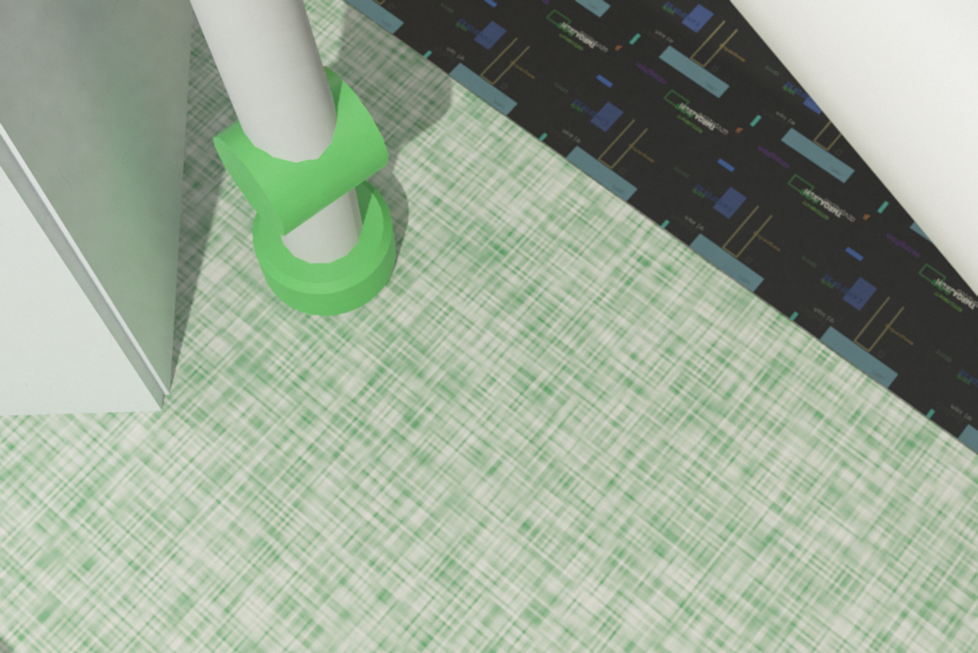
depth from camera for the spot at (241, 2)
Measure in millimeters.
~527 mm.

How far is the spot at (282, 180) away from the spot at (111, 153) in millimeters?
~74 mm.

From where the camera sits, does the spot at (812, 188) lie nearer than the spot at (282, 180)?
No.

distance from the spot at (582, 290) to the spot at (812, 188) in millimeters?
~766 mm.

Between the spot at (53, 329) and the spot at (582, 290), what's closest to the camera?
The spot at (53, 329).

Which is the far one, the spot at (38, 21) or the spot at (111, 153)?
The spot at (111, 153).

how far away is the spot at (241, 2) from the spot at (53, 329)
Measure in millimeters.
~175 mm.

